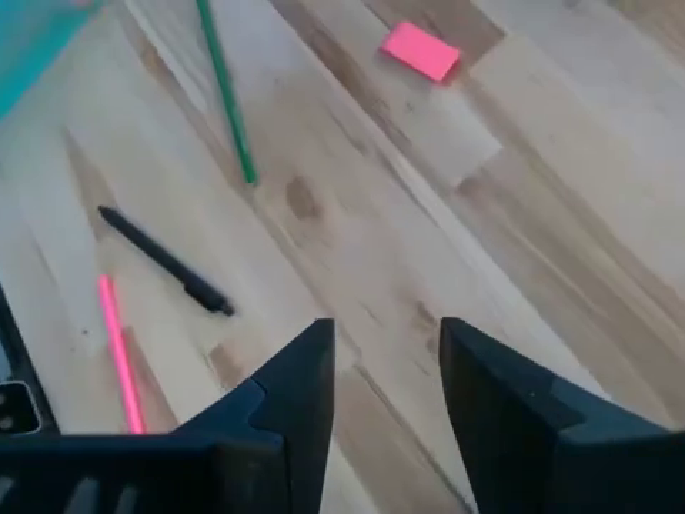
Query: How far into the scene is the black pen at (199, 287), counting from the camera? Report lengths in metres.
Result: approx. 0.303 metres
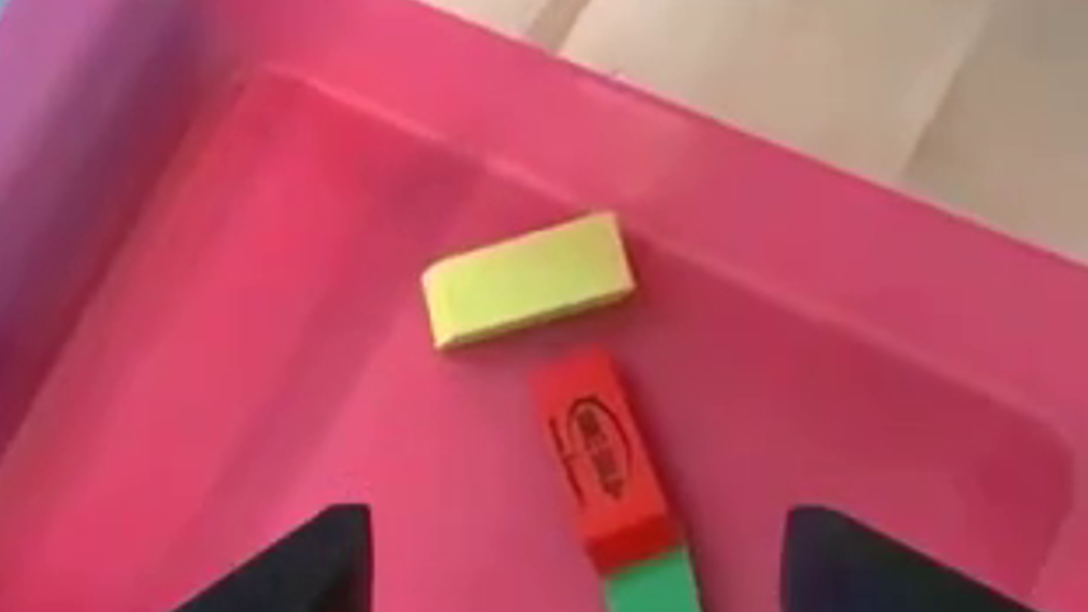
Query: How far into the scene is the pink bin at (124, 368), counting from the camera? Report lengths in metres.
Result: approx. 0.301 metres
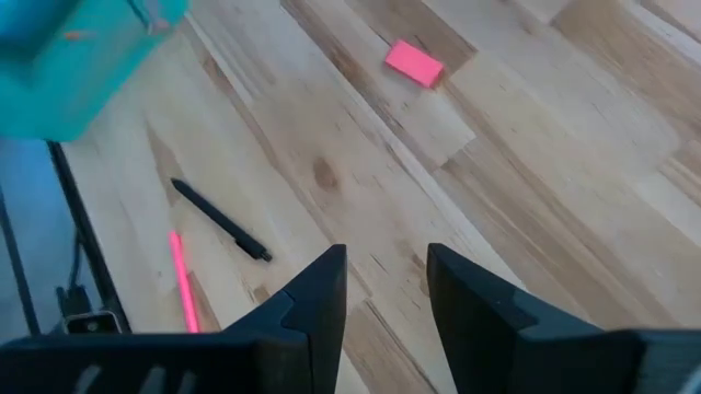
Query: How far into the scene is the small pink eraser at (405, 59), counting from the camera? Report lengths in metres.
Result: approx. 0.282 metres
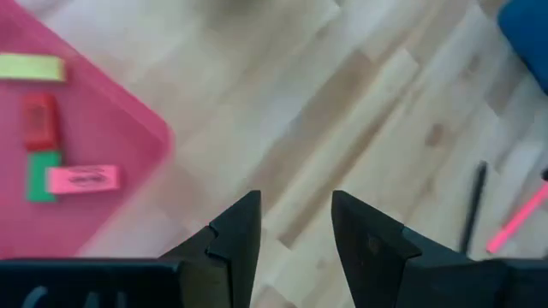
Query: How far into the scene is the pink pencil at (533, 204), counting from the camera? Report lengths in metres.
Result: approx. 0.392 metres
